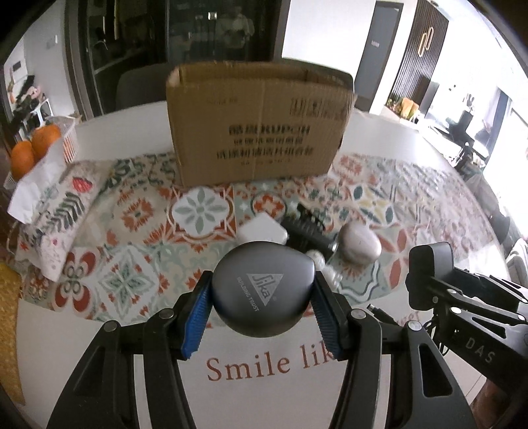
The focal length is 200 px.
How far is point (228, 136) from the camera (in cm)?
22.1
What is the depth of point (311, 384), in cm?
15.3
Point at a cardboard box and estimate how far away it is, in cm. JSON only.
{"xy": [243, 121], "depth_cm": 20.9}
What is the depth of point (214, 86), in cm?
16.6
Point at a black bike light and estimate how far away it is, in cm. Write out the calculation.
Position in the image: (261, 283)
Edge pixels: (212, 278), (309, 300)
Apparent span = sqrt((309 - 212)^2 + (300 - 278)^2) = 99 px
Real span: about 5.0 cm
Depth = focal length * real span / apparent span = 200 * 5.0 / 99 = 10.1 cm
